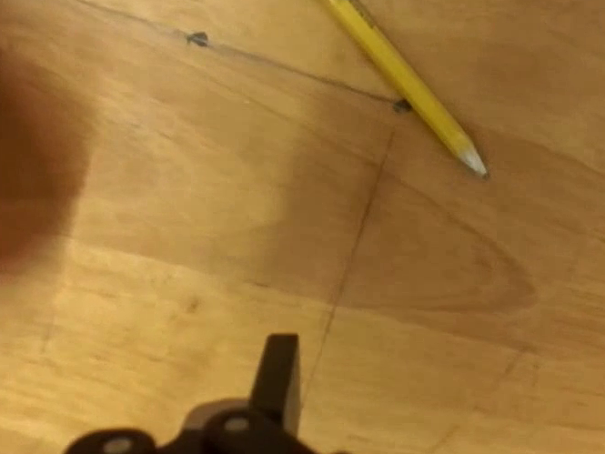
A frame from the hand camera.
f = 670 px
Question: is the spot at 599,139 behind the spot at 160,439 depth-wise
Return a boolean.
Answer: False

Question: camera to the spot at 225,337 distance pls
Answer: Approx. 24.7 centimetres.

Question: please estimate depth for the spot at 176,238
Answer: Approx. 23.4 centimetres.

Question: Along the viewing direction, how far away is the spot at 30,327?
Answer: Approx. 24.5 centimetres.

Question: What depth does the camera see the spot at 198,252 at?
Answer: Approx. 23.6 centimetres.

